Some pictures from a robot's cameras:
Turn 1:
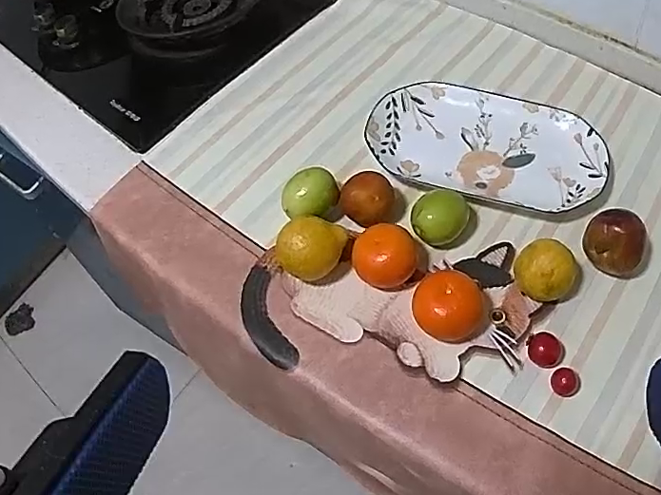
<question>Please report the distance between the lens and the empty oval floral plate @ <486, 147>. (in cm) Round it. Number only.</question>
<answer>67</answer>
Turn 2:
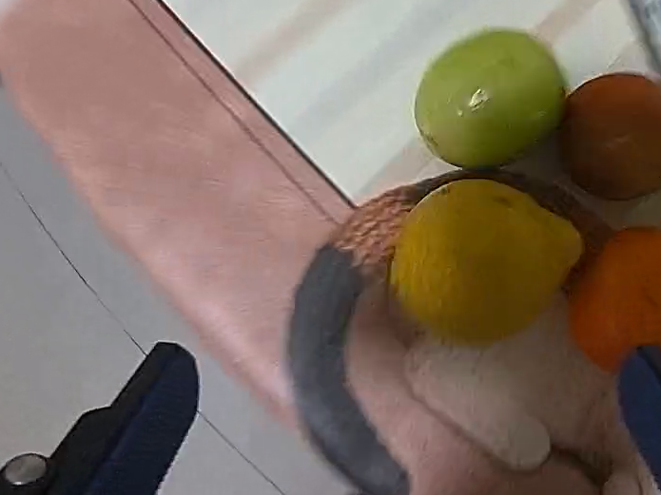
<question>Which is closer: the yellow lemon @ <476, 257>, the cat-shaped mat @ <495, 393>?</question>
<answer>yellow lemon</answer>
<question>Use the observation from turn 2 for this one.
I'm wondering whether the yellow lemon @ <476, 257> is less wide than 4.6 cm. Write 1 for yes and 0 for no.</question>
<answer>0</answer>
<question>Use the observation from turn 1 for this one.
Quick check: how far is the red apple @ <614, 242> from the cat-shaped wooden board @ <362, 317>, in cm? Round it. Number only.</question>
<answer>25</answer>
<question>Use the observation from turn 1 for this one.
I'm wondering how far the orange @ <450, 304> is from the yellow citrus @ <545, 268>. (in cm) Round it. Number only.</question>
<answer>10</answer>
